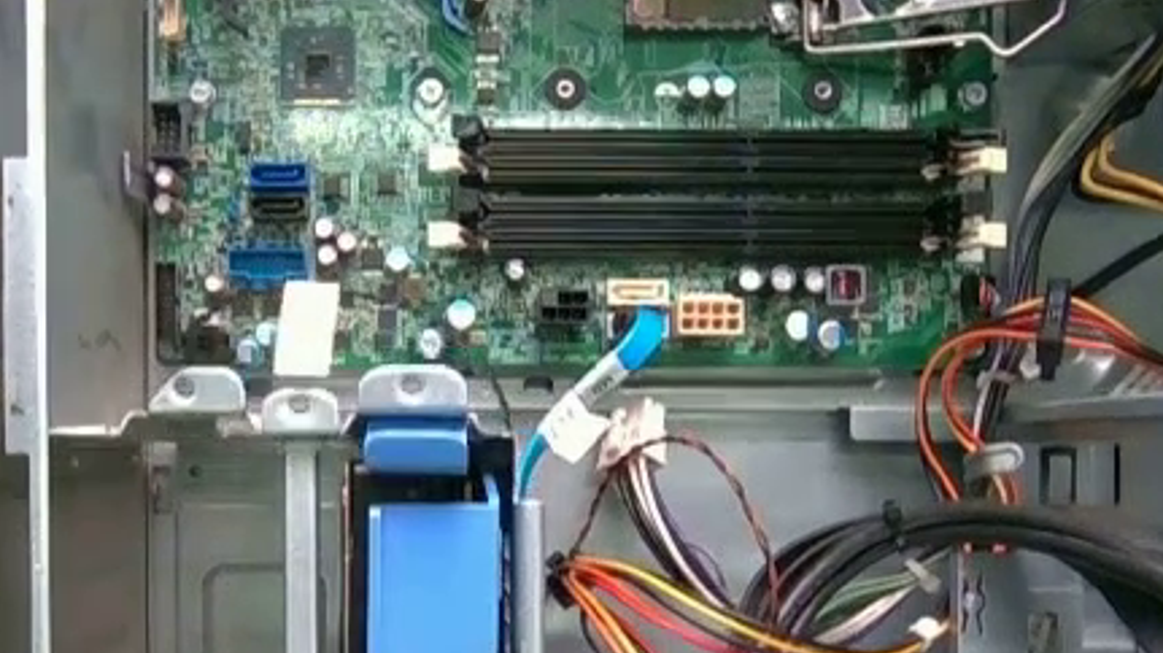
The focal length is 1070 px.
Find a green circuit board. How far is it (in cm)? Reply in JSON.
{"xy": [306, 58], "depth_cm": 30.6}
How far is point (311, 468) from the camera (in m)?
0.174
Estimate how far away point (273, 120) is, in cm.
30.8
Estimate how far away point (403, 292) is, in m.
0.308
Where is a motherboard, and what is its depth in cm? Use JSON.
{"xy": [487, 79], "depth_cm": 30.6}
